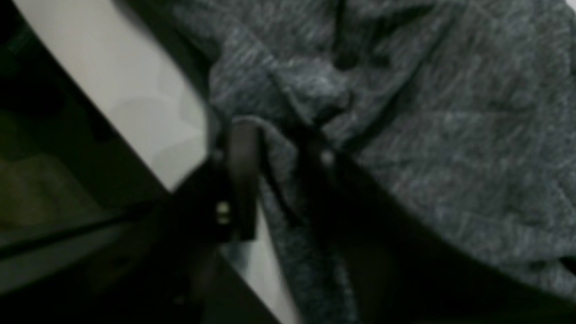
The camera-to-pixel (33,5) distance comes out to 132 mm.
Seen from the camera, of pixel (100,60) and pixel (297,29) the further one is pixel (100,60).
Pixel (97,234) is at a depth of 208 mm.
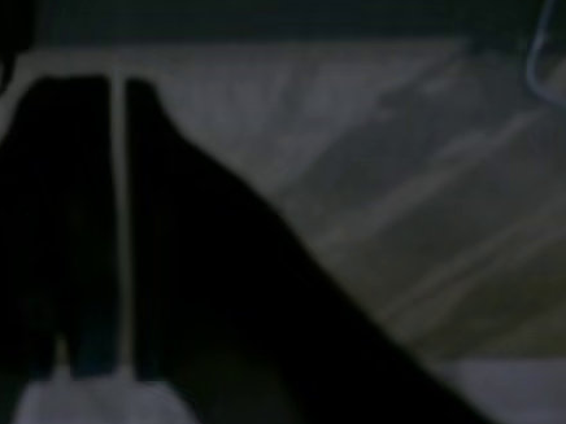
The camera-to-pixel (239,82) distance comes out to 404 mm.
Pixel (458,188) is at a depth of 504 mm.
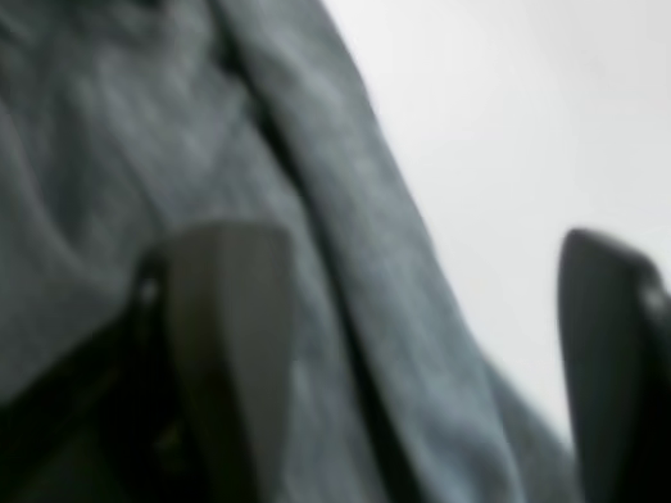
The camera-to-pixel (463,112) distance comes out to 223 mm.
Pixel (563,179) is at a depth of 225 mm.
